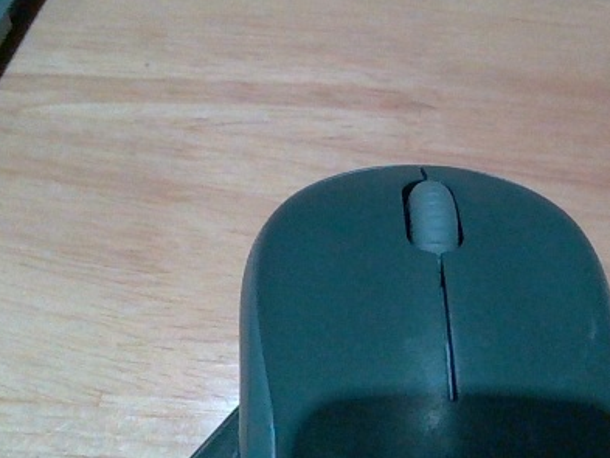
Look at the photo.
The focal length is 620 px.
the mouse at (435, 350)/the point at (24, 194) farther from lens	point at (24, 194)
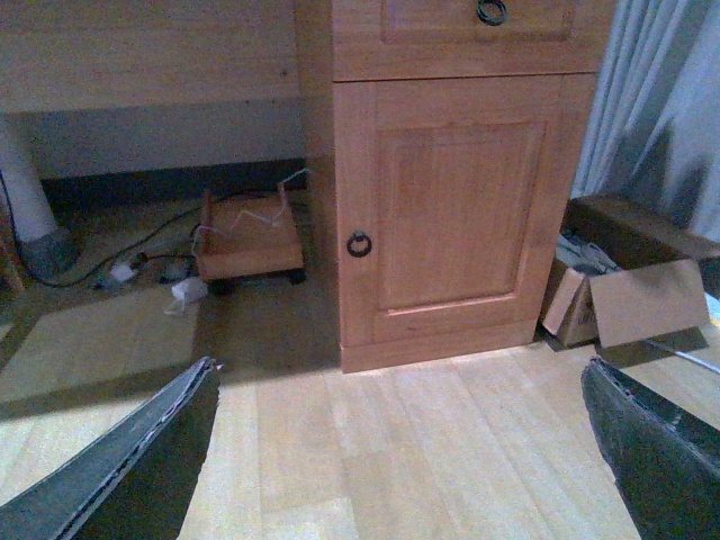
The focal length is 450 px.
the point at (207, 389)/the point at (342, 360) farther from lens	point at (342, 360)
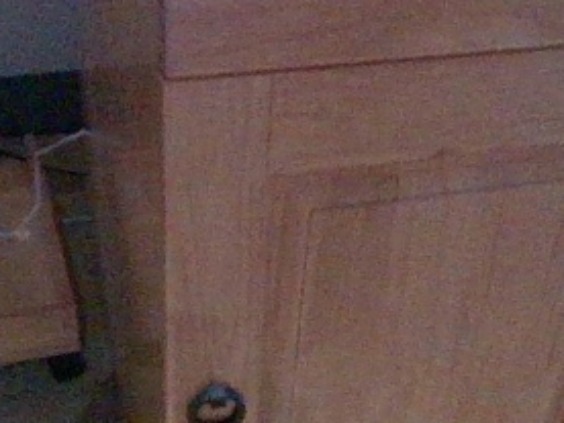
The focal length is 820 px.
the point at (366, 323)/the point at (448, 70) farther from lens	point at (366, 323)
